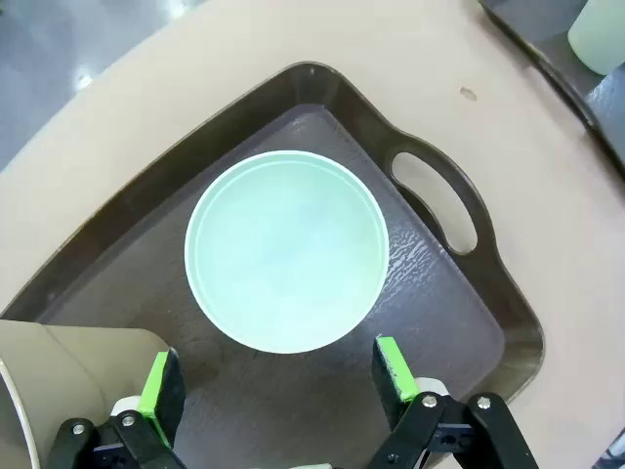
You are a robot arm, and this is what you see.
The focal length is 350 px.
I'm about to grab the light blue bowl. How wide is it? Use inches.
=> approx. 4.5in
